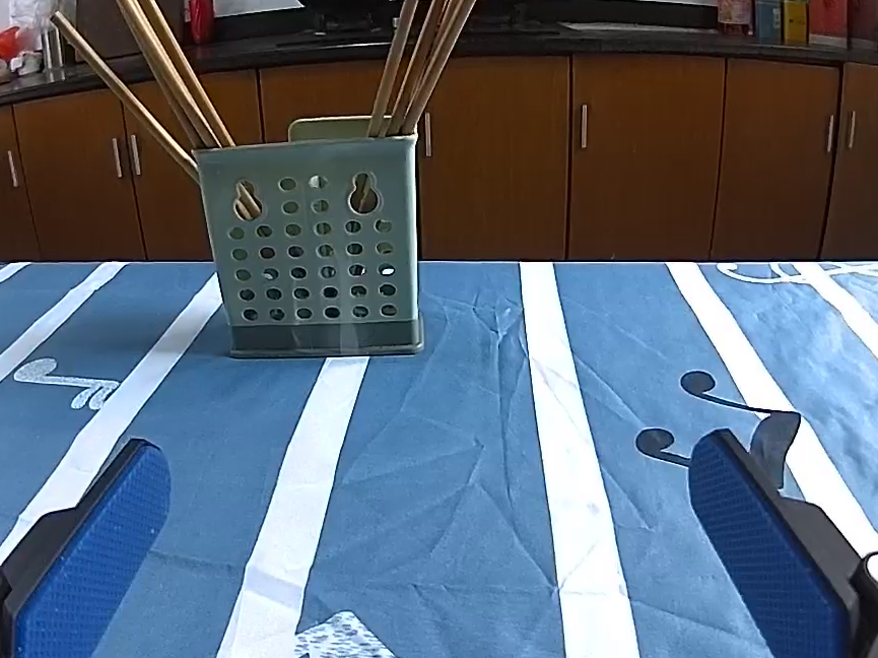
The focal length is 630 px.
(1) what depth is the blue-and-white striped cloth at
Report lengths in cm. Format: JSON
Solution: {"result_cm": 19.7}
(2) Quick one: depth of the chopstick @ (379, 130), in cm? Format: JSON
Solution: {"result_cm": 33.6}
(3) Do you know how wide the green perforated utensil holder is, in cm? Format: JSON
Solution: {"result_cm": 12.3}
(4) Can you estimate how far the blue-and-white striped cloth @ (429, 648) is from the green perforated utensil holder @ (317, 276), in cm? Format: JSON
Solution: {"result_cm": 23.0}
